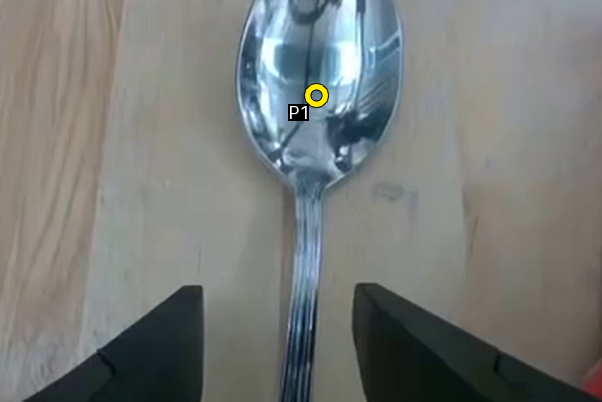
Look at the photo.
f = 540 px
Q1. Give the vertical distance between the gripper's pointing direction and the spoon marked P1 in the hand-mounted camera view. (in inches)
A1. up 1.6 in

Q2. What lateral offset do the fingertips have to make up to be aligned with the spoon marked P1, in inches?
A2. right 0.3 in

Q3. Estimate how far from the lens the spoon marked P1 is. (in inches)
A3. approx. 4.6 in

